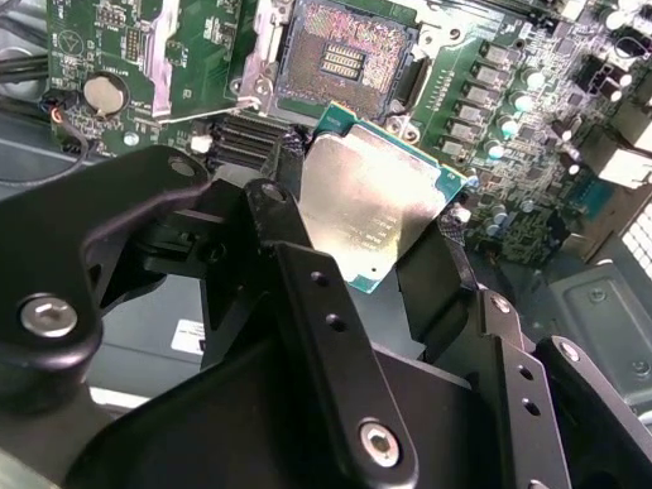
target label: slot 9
(1) Of the point at (158,54) and the spot at pixel (338,375), which has the smaller depth?
Solution: spot at pixel (338,375)
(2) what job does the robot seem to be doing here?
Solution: it seems to be putting a processor into a motherboard socket or taking it out.
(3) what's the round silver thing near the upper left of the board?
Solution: it looks like a coin cell battery.
(4) The spot at pixel (599,399) and the spot at pixel (5,47): which one is nearer to the camera?
Solution: spot at pixel (599,399)
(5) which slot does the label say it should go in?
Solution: the label says slot 9.
(6) Find the depth of the spot at pixel (110,54). Answer in cm. Digits only.
Solution: 24.6
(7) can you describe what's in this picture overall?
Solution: a black two-sided gripper reaches into an open computer case with a green circuit board in it. between its jaws is a square chip with a shiny metal top, and the board has lots of small components, connectors and some cables at the side.
